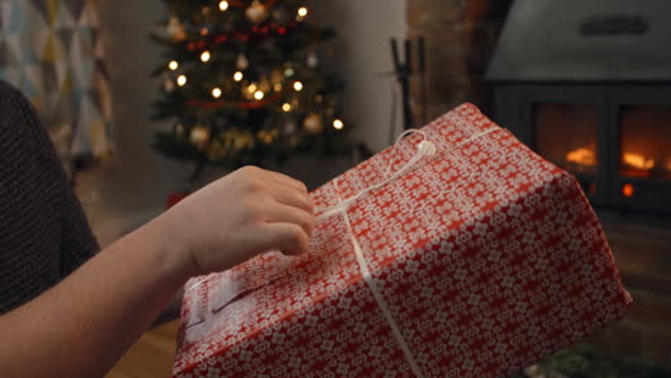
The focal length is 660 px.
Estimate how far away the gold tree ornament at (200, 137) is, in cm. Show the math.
Opposite edges: (200, 126), (200, 148)
True span ≈ 9.3 cm
Span in pixels = 148 − 126 = 22 px
Distance = focal length × true span ÷ span in pixels = 660 × 9.3 ÷ 22 = 279.0 cm
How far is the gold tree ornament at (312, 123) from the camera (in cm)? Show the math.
Opposite edges: (303, 124), (322, 124)
True span ≈ 8.0 cm
Span in pixels = 322 − 303 = 19 px
Distance = focal length × true span ÷ span in pixels = 660 × 8.0 ÷ 19 = 277.9 cm
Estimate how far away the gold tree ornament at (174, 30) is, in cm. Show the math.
Opposite edges: (175, 17), (175, 40)
True span ≈ 9.3 cm
Span in pixels = 40 − 17 = 23 px
Distance = focal length × true span ÷ span in pixels = 660 × 9.3 ÷ 23 = 266.9 cm
